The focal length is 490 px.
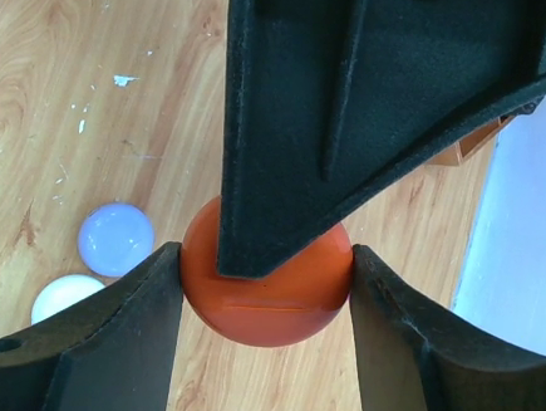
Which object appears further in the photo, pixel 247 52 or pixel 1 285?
pixel 1 285

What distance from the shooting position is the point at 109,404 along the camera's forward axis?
86 millimetres

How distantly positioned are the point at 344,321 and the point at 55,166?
315mm

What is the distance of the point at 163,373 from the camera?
0.404 feet

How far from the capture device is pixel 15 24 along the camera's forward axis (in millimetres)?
291

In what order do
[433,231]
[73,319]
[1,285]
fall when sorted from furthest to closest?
[433,231], [1,285], [73,319]

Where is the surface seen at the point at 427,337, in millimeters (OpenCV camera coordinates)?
(25, 22, 80)

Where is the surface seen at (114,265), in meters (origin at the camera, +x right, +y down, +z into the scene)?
(-0.104, 0.039, 0.326)

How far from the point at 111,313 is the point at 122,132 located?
0.869ft

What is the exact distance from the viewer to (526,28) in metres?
0.10

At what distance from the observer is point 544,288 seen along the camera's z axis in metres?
0.57

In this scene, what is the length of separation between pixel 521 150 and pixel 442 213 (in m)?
0.17

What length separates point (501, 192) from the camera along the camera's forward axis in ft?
2.12

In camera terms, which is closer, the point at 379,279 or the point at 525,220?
the point at 379,279

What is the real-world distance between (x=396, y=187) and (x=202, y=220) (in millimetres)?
420

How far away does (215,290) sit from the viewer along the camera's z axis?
130 millimetres

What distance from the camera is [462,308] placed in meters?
0.64
